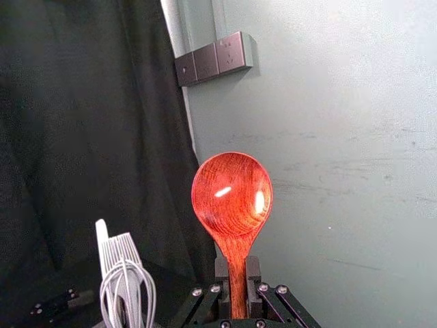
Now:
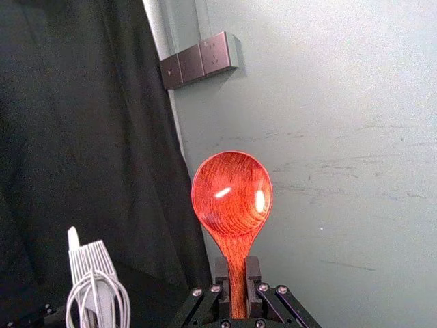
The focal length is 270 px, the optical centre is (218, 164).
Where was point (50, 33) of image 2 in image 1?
[71, 30]
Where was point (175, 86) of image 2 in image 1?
[190, 83]
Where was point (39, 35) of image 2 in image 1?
[60, 33]
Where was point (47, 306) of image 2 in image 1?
[70, 291]
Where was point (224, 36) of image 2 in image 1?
[240, 36]
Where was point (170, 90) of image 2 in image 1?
[184, 87]
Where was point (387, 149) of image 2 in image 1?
[399, 152]
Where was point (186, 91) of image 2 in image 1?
[199, 88]
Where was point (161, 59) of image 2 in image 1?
[176, 56]
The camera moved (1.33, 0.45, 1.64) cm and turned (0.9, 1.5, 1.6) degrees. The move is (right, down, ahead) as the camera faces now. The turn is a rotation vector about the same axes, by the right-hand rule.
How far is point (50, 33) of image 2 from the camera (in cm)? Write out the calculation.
Match in image 1: (71, 30)
Lens distortion: small
Corrected for the turn = (71, 30) rotated by (-0.9, -1.5, -1.6) degrees = (59, 38)
Shift in x = 59 - 50 = 9 px, too small to triangulate
Estimated depth ≈ 68.7 cm
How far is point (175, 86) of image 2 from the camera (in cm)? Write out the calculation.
Match in image 1: (190, 83)
Lens distortion: small
Corrected for the turn = (190, 83) rotated by (-0.9, -1.5, -1.6) degrees = (181, 88)
Shift in x = 181 - 175 = 6 px, too small to triangulate
Estimated depth ≈ 81.8 cm
